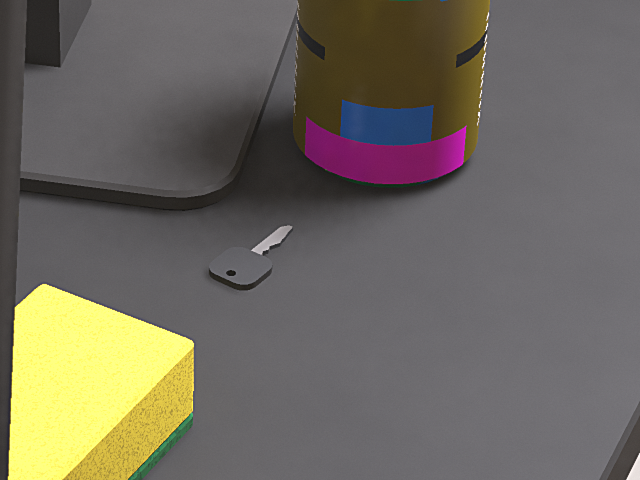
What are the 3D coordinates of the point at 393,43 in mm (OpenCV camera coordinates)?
(29, -78, 1001)

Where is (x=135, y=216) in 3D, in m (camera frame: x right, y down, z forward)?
(-0.075, -0.010, 1.026)

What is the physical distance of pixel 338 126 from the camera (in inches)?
40.60

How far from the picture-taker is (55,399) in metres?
0.87

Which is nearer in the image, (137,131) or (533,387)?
(533,387)

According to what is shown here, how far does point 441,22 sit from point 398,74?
28 mm

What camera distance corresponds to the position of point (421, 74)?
101.1cm

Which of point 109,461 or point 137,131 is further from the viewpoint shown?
point 137,131

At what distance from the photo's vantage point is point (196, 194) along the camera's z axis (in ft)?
3.36

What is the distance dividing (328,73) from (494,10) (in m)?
0.17

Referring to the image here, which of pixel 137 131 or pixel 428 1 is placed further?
pixel 137 131

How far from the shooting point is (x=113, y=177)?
103.0cm

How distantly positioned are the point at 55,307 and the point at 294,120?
19.0cm

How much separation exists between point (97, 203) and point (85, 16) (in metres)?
0.13

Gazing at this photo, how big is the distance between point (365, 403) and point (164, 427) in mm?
81

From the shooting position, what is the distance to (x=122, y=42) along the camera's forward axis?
1.11 meters

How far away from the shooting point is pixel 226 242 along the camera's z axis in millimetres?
1013

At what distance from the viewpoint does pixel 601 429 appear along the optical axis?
3.044 feet

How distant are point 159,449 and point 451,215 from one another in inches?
7.61

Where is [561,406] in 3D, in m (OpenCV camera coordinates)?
(0.090, 0.062, 0.938)

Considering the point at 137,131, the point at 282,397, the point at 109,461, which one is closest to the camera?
the point at 109,461

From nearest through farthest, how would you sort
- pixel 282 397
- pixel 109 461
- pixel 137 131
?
pixel 109 461
pixel 282 397
pixel 137 131

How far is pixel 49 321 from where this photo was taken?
2.962 feet
